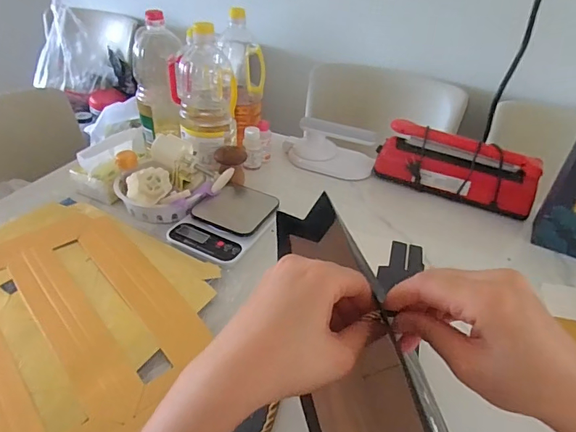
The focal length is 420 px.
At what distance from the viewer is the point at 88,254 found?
620 millimetres

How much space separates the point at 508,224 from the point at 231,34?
2.071 feet

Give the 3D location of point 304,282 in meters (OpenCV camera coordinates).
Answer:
(0.010, 0.040, 0.252)

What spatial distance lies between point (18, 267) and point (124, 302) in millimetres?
170

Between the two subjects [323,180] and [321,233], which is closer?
[321,233]

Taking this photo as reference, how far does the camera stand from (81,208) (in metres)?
0.715

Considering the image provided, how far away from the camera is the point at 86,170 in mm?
703

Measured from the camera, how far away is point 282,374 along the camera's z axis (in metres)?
0.241

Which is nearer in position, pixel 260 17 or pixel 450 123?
pixel 450 123

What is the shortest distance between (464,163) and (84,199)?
689 millimetres

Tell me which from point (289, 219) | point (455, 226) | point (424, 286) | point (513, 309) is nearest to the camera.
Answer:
point (513, 309)

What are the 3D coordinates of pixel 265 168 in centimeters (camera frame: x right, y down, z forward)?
(-4.6, -9.9, 87.6)

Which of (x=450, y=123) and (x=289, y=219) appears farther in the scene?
(x=450, y=123)

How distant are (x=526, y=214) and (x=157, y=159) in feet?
2.202

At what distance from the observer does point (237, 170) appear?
0.773 m

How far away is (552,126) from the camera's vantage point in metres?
0.962

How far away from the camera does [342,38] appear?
4.876 ft

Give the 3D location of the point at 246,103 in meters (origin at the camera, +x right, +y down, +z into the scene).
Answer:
(-0.082, -0.223, 0.832)

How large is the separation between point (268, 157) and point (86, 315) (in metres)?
0.475

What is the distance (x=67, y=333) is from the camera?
511mm

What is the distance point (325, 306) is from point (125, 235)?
0.490 metres

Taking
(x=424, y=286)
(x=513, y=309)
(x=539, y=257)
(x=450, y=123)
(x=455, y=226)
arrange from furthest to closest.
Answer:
(x=450, y=123) > (x=455, y=226) > (x=539, y=257) > (x=424, y=286) > (x=513, y=309)

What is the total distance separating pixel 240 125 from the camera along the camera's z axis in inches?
32.31
